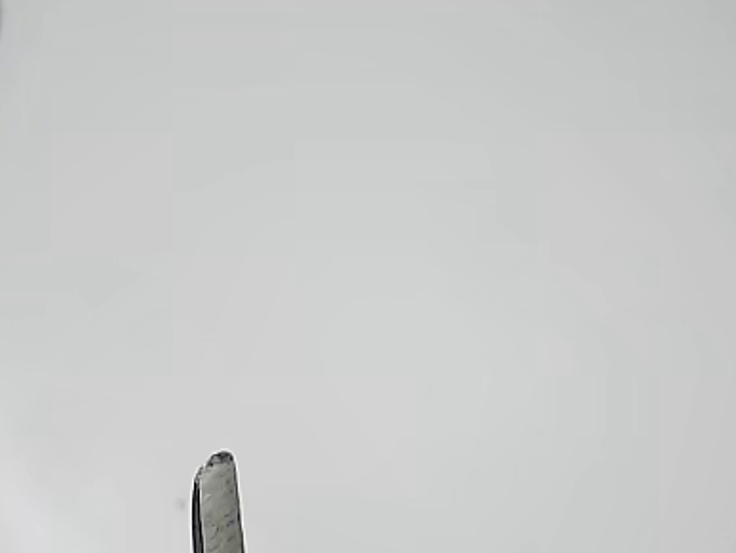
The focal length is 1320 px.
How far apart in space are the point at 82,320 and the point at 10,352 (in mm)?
21

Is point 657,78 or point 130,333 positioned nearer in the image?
point 130,333

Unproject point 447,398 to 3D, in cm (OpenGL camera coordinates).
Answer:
(2.1, -3.2, -34.6)

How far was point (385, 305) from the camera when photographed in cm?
34.7

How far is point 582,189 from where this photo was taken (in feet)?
1.297

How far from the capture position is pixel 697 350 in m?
0.394

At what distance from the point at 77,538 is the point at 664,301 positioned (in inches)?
7.80

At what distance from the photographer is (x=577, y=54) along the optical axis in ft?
1.367

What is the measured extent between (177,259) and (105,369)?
3.6 centimetres

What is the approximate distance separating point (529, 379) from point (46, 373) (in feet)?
0.445

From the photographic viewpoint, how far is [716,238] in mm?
416

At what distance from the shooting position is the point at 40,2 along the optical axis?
33.3 cm

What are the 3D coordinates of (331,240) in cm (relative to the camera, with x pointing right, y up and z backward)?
(-0.9, 1.0, -34.6)

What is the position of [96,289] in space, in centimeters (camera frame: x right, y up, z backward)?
(-6.5, -0.3, -31.0)

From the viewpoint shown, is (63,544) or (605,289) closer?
(63,544)

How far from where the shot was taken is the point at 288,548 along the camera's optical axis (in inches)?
12.17

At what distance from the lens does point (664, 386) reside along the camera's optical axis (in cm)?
38.3

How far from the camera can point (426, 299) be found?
35.4cm

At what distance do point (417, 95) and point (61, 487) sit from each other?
0.159 m
